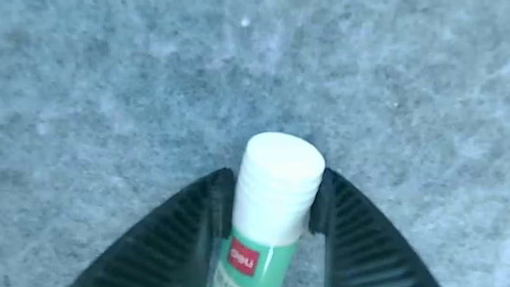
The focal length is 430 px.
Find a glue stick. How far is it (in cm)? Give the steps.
Position in the image: (281, 167)
Edge pixels: (231, 228), (296, 244)
Span in pixels = √((296 − 231)² + (244 − 228)²) = 67 px
Physical span ≈ 1.8 cm
Distance from the camera = focal length × physical span / span in pixels = 430 × 1.8 / 67 = 11.6 cm
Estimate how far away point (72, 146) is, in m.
0.135
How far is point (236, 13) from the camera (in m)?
0.118
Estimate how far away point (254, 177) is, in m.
0.111
